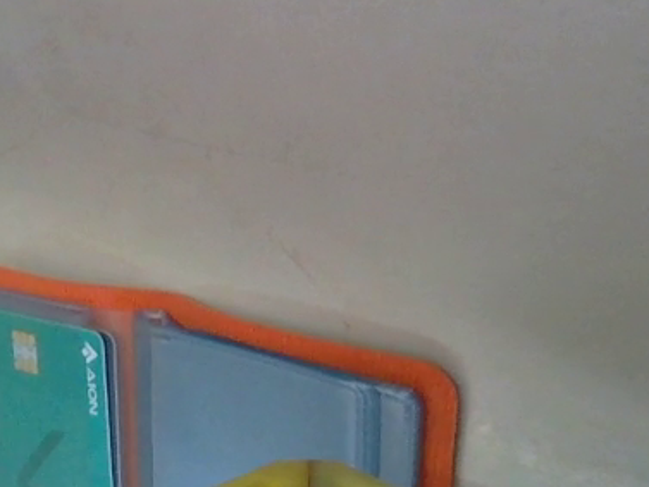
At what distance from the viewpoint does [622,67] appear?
0.102m

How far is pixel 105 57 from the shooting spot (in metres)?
0.155

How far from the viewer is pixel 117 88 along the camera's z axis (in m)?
0.155

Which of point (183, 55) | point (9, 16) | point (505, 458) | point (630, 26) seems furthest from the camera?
point (9, 16)

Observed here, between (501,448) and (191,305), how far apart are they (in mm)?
74

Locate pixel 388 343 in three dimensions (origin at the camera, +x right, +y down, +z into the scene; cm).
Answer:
(1.2, 1.9, 13.1)

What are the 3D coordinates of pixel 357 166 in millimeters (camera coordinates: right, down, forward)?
(6, -14, 128)

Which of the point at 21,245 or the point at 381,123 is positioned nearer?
the point at 381,123

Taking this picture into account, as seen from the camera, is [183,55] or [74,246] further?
[74,246]

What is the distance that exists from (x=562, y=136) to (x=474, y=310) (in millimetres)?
33

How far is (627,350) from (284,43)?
0.268 ft

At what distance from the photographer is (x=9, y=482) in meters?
0.185

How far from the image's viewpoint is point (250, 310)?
14.7cm

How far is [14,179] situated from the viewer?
18.2 centimetres

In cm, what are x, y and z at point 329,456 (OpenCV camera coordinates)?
(0.1, 4.3, 13.6)

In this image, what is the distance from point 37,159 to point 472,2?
0.391ft

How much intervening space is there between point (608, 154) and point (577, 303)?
0.97 inches

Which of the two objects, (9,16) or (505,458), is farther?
(9,16)

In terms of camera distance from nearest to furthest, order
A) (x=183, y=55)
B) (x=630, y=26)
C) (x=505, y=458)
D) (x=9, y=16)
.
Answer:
1. (x=630, y=26)
2. (x=505, y=458)
3. (x=183, y=55)
4. (x=9, y=16)

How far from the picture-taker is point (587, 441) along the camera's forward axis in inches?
4.52

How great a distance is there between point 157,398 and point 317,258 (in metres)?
0.053

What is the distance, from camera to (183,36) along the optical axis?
0.143m

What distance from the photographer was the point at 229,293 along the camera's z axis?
0.490 feet
